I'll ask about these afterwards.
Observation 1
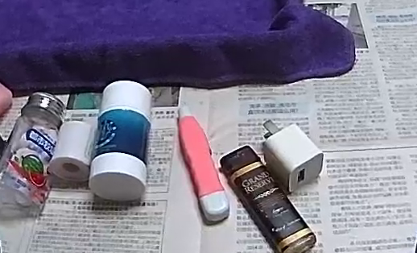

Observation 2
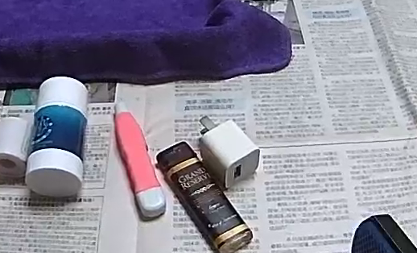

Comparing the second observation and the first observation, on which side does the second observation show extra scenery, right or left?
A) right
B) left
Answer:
A)
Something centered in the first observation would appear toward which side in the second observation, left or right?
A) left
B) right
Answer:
A)
